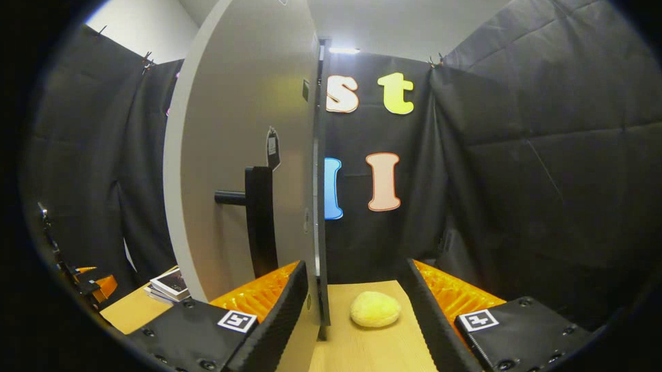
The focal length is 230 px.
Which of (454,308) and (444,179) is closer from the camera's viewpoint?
(454,308)

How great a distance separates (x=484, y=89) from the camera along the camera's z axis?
567mm

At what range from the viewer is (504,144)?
508 millimetres

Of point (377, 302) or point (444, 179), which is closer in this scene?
point (377, 302)

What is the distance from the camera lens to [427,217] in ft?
3.276

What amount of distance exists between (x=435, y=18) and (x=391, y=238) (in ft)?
7.204

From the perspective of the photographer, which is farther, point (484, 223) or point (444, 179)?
point (444, 179)

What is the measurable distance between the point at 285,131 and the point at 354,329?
673 millimetres

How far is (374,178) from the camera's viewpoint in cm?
99.6

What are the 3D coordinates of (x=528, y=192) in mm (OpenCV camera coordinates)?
(543, 34, 418)

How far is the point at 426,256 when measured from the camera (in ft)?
3.250

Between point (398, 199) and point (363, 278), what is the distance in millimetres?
492

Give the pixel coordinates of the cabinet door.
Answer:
(238, 146)

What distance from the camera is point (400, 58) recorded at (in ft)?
3.298

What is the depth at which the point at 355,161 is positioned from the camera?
3.222 ft

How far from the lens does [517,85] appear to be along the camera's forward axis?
395 millimetres

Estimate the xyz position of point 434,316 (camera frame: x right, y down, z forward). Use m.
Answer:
(0.048, 0.075, 0.080)

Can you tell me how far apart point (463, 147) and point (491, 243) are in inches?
18.03
